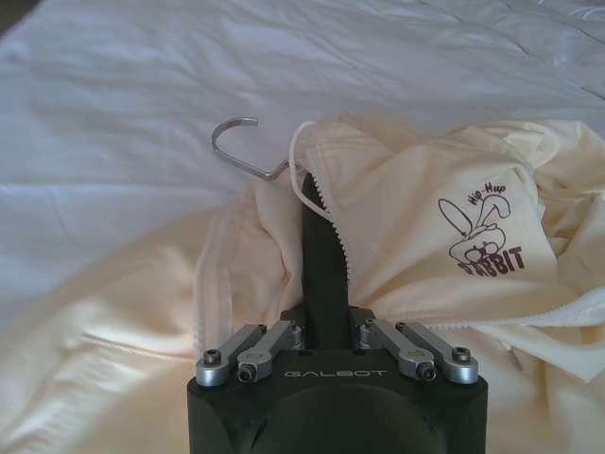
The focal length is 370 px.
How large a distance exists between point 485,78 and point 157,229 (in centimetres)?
68.7

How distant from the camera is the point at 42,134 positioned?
0.324 meters

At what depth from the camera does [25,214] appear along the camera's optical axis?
0.258 m

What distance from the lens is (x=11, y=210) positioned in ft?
0.845

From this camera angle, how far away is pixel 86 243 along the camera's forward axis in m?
0.252

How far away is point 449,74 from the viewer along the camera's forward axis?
693 millimetres

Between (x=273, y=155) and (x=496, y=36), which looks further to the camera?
(x=496, y=36)

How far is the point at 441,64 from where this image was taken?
0.721m

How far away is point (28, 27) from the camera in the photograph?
514 millimetres

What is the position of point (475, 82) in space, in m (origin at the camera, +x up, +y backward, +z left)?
(0.275, -0.682, -0.317)

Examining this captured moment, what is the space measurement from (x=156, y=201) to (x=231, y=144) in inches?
4.54

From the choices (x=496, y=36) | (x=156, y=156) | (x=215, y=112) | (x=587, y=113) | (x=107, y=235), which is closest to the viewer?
(x=107, y=235)

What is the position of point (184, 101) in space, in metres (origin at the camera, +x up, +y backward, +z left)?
(0.150, -0.427, 0.138)

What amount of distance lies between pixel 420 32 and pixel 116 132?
822 millimetres

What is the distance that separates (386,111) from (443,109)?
4.25 inches

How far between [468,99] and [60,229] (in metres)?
0.614

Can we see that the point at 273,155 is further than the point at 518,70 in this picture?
No

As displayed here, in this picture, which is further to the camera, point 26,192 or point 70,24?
point 70,24

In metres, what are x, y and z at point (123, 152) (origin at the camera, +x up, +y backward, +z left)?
(0.070, -0.328, 0.160)

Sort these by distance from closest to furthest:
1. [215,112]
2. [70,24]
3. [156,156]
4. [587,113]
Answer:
[156,156]
[215,112]
[70,24]
[587,113]

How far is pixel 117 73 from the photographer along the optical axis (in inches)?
17.80

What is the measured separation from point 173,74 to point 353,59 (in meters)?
0.327

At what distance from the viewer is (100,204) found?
0.278m
